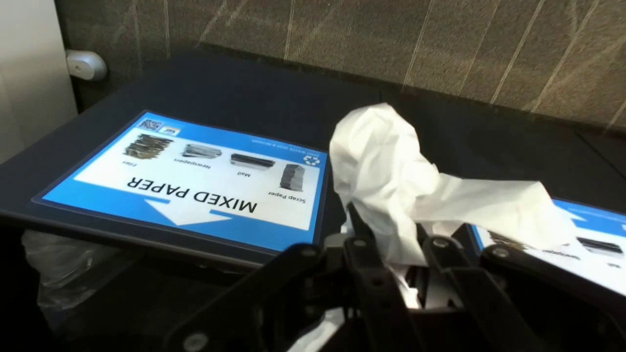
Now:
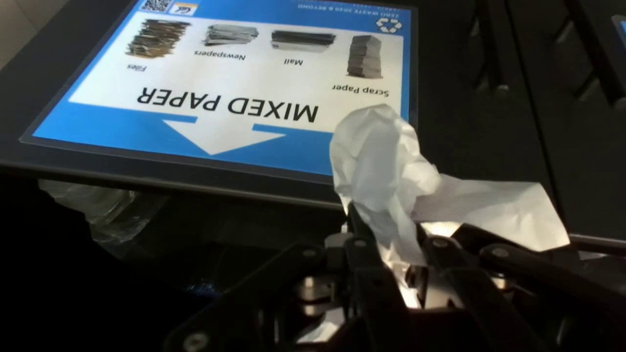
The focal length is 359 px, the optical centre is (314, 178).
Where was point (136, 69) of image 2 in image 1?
[128, 164]
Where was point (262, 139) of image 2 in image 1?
[215, 219]
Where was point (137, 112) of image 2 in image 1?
[125, 192]
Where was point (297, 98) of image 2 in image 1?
[243, 196]
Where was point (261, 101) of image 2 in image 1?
[218, 196]
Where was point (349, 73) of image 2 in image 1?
[281, 186]
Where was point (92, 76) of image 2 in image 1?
[94, 164]
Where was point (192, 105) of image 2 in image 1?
[168, 192]
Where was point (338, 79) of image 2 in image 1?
[273, 189]
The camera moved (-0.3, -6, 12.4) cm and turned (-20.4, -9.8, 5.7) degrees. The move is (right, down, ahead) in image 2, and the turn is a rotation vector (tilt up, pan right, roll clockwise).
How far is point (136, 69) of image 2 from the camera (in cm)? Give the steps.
In image 1: (128, 164)
Lens distortion: small
Corrected for the turn = (128, 164) rotated by (20.4, 9.8, -5.7) degrees = (184, 51)
Shift in x = 184 - 136 = 48 px
Pixels from centre = 184 - 314 = -130 px
Depth = (focal length * move right - pixels from centre * move ahead) / shift = (359 * (-0.3) - (-130) * 12.4) / 48 = (-107.7 - (-1612)) / 48 = 1504.3 / 48 = 31.3 cm
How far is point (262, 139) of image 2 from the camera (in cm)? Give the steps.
In image 1: (215, 219)
Lens distortion: small
Corrected for the turn = (215, 219) rotated by (20.4, 9.8, -5.7) degrees = (276, 97)
Shift in y = 97 - 139 = -42 px
Pixels from centre = 97 - 178 = -81 px
Depth = (focal length * move down - pixels from centre * move ahead) / shift = (359 * (-6) - (-81) * 12.4) / (-42) = (-2154 - (-1004.4)) / (-42) = -1149.6 / (-42) = 27.4 cm
